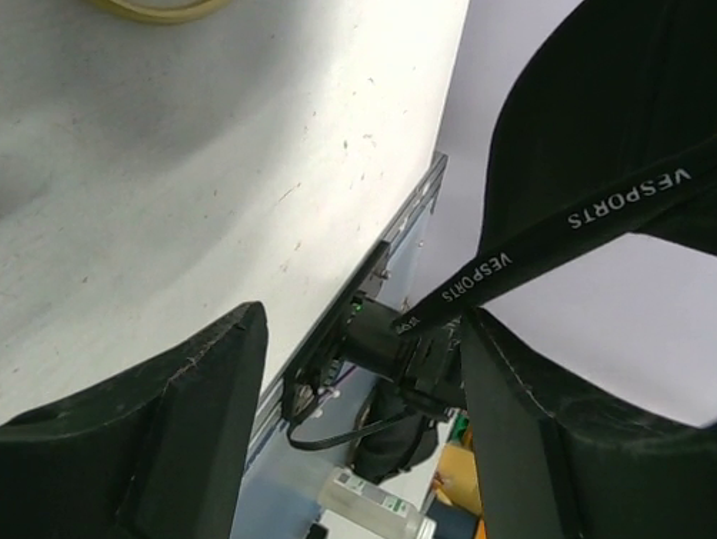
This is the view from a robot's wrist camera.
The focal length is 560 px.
<question>Tell me the distance from the camera to point (464,109).</question>
<answer>about 66.1 cm</answer>
<question>So how far away from us is point (90,130) in this picture?</question>
<answer>about 16.4 cm</answer>
<question>Need depth of point (589,405) from the camera.</question>
<answer>about 8.0 cm</answer>
<question>Find the real distance, not the image one, between point (464,109) and point (82,355).</question>
<answer>about 55.9 cm</answer>
<question>how far away is point (342,295) from the camera in this shot</question>
<answer>about 50.3 cm</answer>
<question>Can you tell if point (82,355) is more than 10 cm away from the camera? (Y/N)</question>
<answer>Y</answer>
